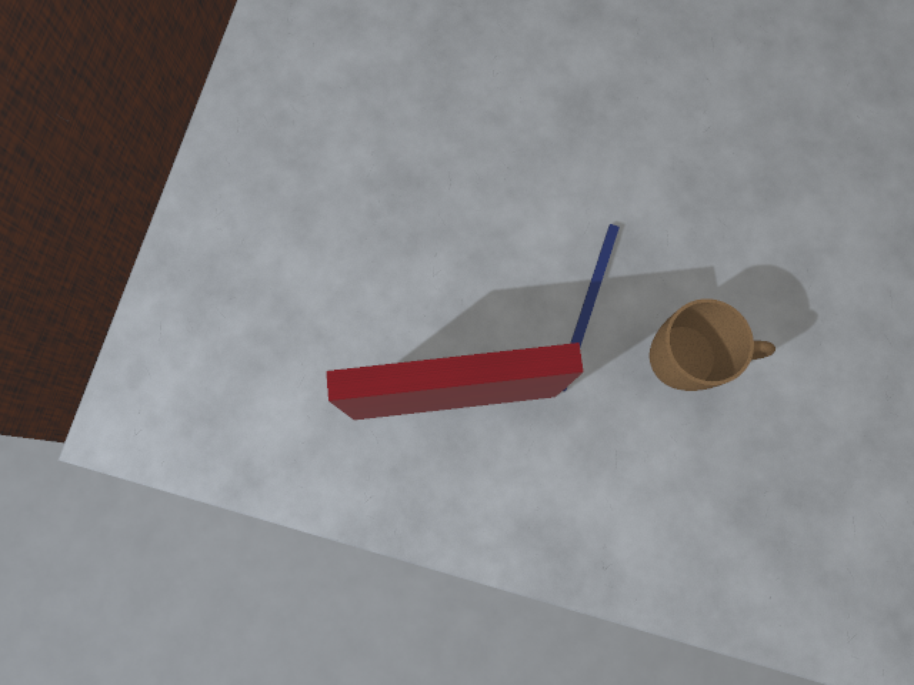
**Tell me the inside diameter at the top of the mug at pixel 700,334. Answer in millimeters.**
69mm

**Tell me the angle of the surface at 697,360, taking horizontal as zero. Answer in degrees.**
0 degrees

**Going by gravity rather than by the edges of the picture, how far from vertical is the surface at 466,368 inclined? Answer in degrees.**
90 degrees

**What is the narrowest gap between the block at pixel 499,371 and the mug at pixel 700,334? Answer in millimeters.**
89mm

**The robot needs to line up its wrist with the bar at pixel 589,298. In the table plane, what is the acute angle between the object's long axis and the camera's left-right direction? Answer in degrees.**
71 degrees

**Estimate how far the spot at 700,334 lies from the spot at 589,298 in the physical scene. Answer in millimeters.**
112mm

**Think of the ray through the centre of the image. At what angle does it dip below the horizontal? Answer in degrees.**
78 degrees

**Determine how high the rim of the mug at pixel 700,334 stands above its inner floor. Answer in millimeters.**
72mm

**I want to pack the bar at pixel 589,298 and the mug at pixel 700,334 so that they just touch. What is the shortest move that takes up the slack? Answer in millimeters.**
62mm

